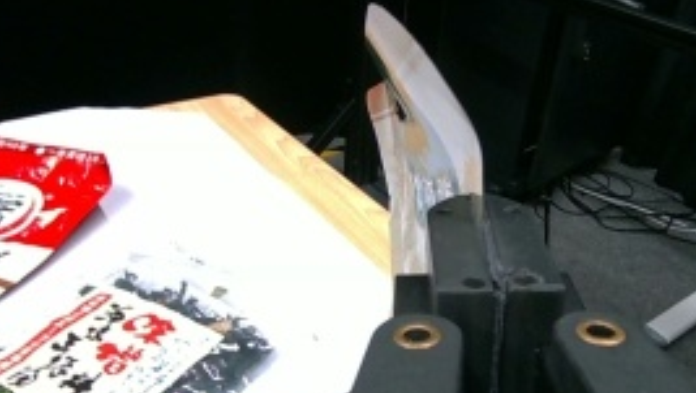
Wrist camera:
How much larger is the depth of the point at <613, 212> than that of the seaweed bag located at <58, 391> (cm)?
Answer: 147 centimetres
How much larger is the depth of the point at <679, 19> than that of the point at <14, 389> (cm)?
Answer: 142 centimetres
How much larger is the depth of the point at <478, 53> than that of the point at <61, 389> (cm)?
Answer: 123 centimetres
